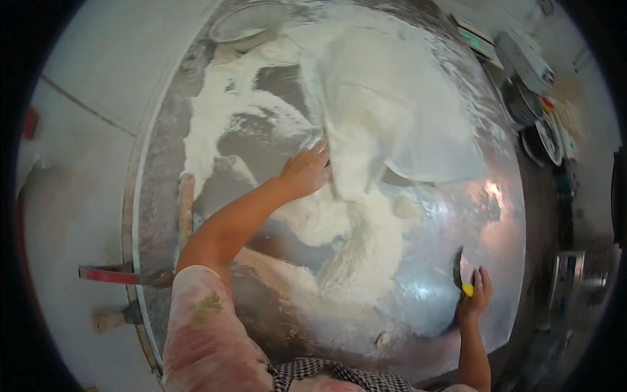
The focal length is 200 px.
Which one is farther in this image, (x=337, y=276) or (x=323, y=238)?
(x=323, y=238)

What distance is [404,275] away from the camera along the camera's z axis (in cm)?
36.6

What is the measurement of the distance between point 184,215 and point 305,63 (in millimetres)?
486

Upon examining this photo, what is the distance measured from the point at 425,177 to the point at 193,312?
460mm

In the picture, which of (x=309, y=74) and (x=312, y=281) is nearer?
(x=312, y=281)

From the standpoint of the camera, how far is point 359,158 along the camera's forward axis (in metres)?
0.390

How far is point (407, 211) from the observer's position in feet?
1.276

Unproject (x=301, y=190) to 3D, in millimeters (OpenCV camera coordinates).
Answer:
(-37, -14, 376)

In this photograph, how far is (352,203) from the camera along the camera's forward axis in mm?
378

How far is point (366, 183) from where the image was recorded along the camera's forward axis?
381 millimetres

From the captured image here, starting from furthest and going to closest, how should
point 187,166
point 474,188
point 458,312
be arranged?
point 187,166 > point 474,188 > point 458,312

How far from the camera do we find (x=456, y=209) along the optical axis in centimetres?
38.7

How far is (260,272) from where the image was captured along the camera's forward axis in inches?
15.21

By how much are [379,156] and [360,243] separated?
177 millimetres

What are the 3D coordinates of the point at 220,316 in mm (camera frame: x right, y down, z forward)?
(-113, 133, 176)

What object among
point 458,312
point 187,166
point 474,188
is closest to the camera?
point 458,312

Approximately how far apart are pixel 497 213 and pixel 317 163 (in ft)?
1.606

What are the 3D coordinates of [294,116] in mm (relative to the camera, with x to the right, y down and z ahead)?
(-63, -189, 439)

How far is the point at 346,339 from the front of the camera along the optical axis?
35.3 centimetres

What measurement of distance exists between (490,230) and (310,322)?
1.595 feet

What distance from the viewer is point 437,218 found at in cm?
38.6

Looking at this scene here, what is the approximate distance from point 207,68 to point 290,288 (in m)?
0.687
